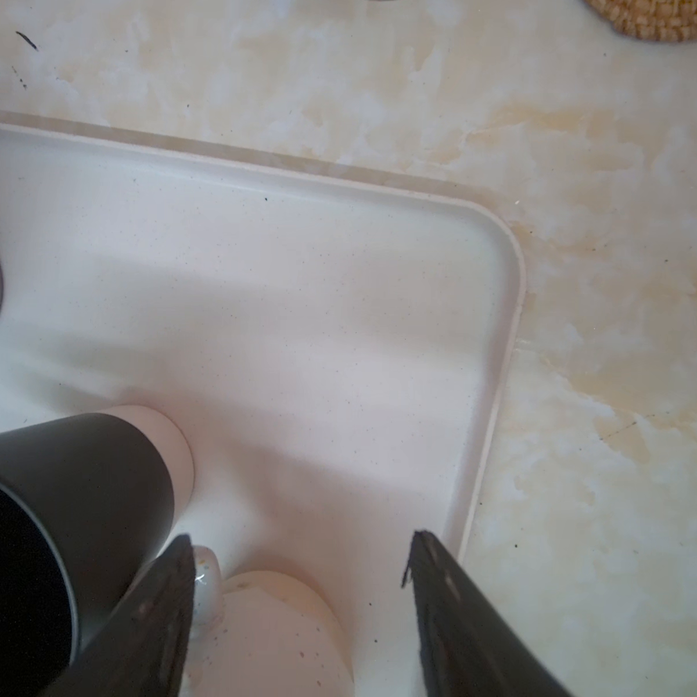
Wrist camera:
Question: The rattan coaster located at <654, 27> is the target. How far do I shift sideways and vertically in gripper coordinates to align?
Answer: Move 15 centimeters right and 12 centimeters up.

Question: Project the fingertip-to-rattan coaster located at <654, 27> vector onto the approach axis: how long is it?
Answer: Roughly 14 centimeters.

